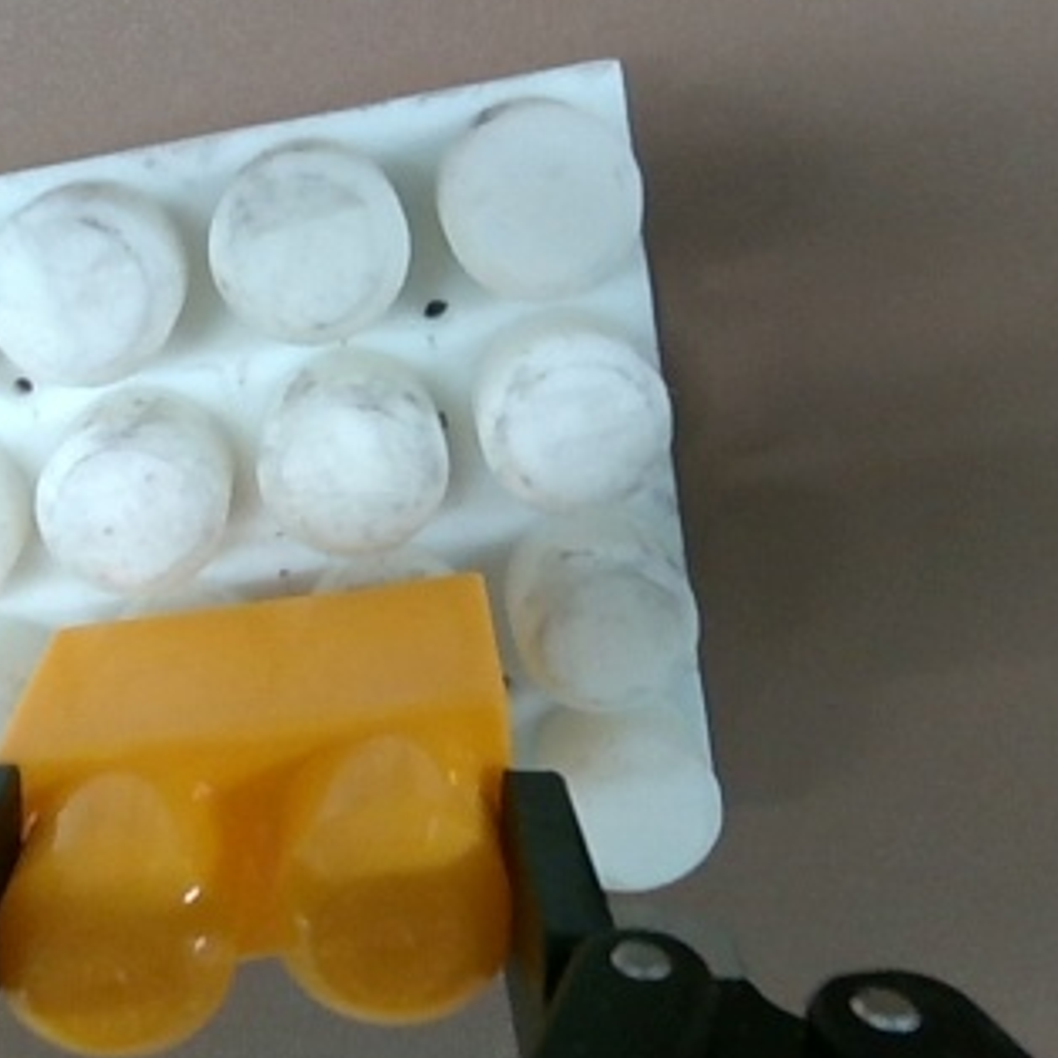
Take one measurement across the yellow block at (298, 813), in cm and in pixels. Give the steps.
True size ≈ 5.4 cm
Opposite edges: (25, 846), (497, 790)
Size in pixels = √((497 − 25)² + (846 − 790)²) = 475 px
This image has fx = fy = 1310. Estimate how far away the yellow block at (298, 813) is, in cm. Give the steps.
Depth = focal length × true size ÷ size in pixels = 1310 × 5.4 ÷ 475 = 14.9 cm
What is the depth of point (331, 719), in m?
0.156
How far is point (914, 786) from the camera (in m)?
0.223
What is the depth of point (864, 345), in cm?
20.3
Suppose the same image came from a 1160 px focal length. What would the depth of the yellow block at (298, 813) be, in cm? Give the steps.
Depth = focal length × true size ÷ size in pixels = 1160 × 5.4 ÷ 475 = 13.2 cm
